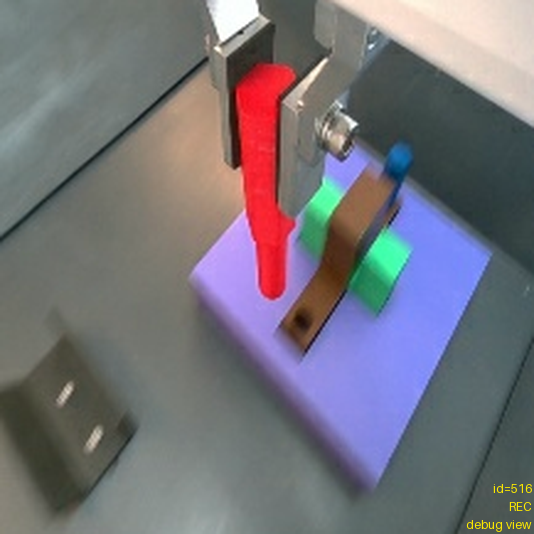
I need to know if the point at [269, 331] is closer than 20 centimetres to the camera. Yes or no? no
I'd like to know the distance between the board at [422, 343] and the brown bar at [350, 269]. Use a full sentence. The board at [422, 343] and the brown bar at [350, 269] are 9.2 centimetres apart.
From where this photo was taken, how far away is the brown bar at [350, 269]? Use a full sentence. The distance from the camera to the brown bar at [350, 269] is 36.4 centimetres.
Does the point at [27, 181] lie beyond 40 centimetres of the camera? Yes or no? yes
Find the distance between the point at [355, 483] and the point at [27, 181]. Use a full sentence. Between the point at [355, 483] and the point at [27, 181], the distance is 47.3 centimetres.
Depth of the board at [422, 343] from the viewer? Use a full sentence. From where the picture was taken, the board at [422, 343] is about 38.1 centimetres away.
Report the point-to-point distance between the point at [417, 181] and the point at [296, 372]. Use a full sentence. Taking depth into account, the point at [417, 181] and the point at [296, 372] are 28.7 centimetres apart.
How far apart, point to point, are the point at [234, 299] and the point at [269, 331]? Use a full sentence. The vector from the point at [234, 299] to the point at [269, 331] has a length of 4.3 centimetres.
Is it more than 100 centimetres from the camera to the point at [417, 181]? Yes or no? no
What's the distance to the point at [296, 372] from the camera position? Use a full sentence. Seen from the camera, the point at [296, 372] lies at a depth of 36.4 centimetres.
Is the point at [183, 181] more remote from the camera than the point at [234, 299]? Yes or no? yes
